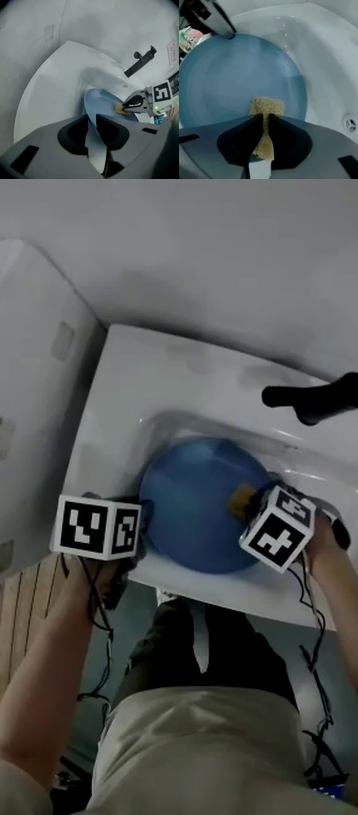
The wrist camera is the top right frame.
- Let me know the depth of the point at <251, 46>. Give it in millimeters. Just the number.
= 141
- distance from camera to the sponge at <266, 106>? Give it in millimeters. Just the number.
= 124
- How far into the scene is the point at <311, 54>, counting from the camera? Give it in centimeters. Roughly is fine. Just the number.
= 12
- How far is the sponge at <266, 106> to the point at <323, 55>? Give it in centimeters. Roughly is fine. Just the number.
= 13
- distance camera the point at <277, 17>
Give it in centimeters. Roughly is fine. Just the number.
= 13
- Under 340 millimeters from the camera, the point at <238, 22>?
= yes
